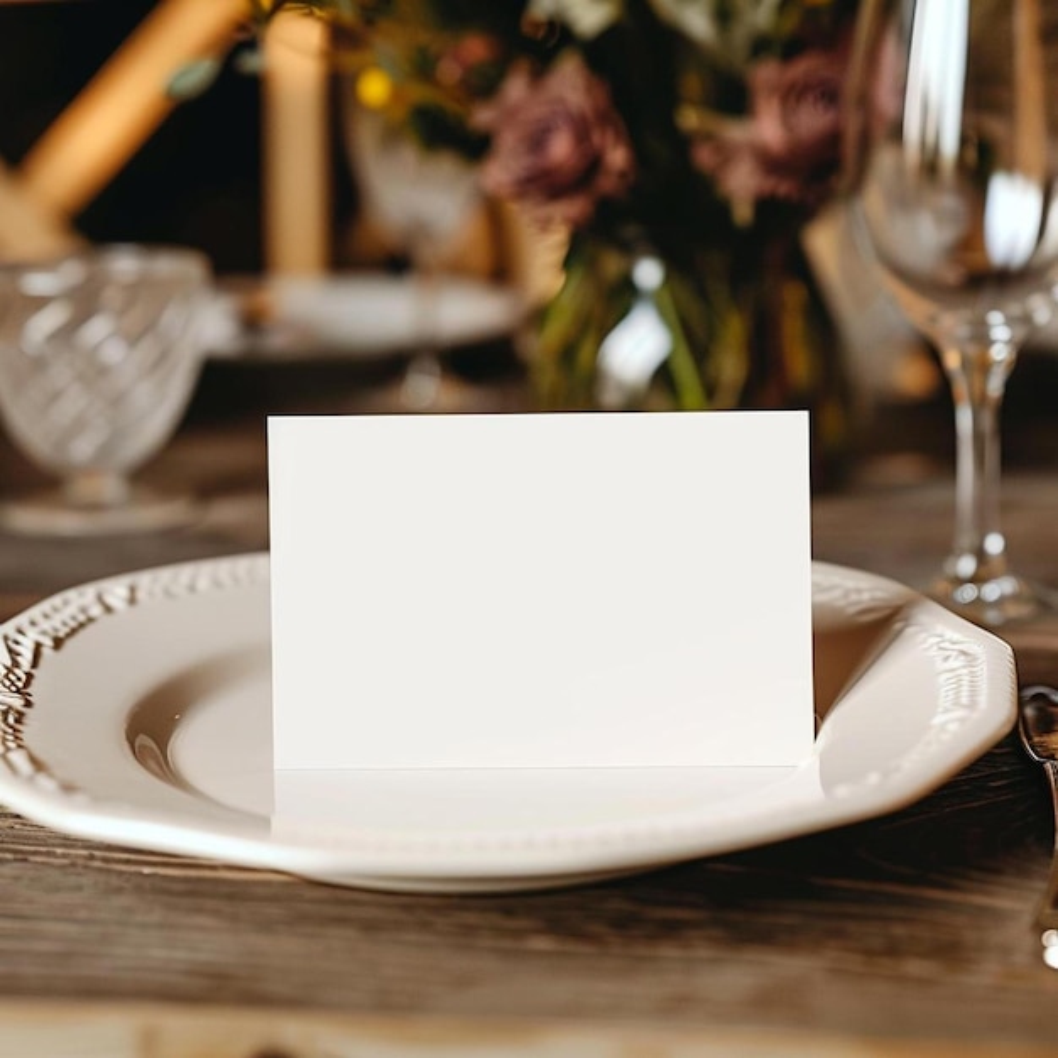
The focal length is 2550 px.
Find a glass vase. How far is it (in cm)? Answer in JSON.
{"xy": [697, 337], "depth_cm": 115.4}
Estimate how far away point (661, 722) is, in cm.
82.3
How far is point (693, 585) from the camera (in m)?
0.823
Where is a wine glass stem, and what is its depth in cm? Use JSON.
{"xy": [977, 458], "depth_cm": 104.1}
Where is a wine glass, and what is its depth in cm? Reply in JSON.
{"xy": [413, 223], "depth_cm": 148.8}
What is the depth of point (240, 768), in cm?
82.8
